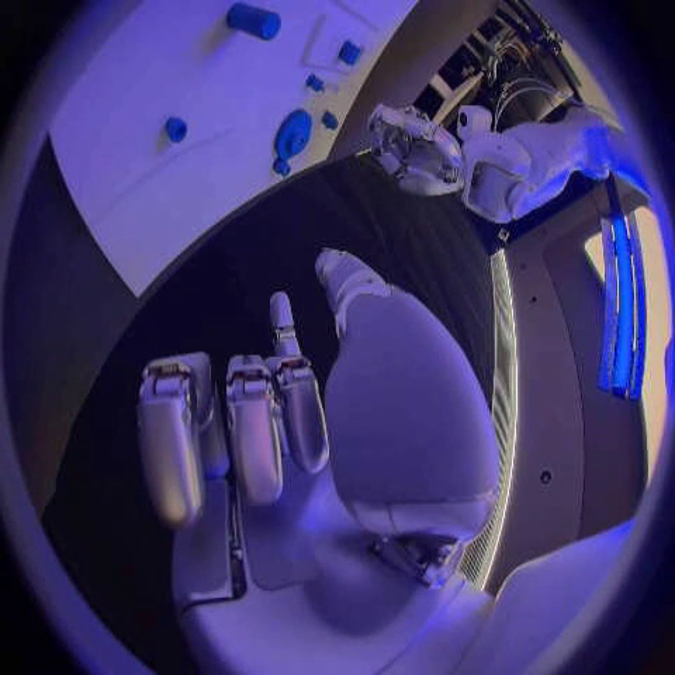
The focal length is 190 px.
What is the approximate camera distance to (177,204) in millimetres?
129

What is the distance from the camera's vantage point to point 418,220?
113.3 centimetres

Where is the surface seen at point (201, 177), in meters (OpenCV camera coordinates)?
(-0.131, -0.127, 0.136)

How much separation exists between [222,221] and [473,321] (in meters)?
1.53

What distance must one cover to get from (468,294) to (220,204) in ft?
5.25

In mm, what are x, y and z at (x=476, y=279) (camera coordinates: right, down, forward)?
(1294, -418, 1382)

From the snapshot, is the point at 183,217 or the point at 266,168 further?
the point at 266,168

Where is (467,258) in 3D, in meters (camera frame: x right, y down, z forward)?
(1.229, -0.576, 1.403)

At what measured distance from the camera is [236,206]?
223 mm

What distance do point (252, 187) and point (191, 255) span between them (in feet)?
0.37

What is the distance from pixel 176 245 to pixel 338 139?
0.34m

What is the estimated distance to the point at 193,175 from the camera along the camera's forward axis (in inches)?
4.85

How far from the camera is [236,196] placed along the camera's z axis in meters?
0.21

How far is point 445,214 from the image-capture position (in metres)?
1.42

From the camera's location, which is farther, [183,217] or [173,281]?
[173,281]

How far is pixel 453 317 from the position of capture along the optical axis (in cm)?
104.9

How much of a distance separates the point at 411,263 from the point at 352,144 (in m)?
0.70

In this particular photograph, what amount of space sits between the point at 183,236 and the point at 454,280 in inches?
58.19

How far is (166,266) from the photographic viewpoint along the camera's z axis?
0.17m

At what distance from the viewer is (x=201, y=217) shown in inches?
6.88
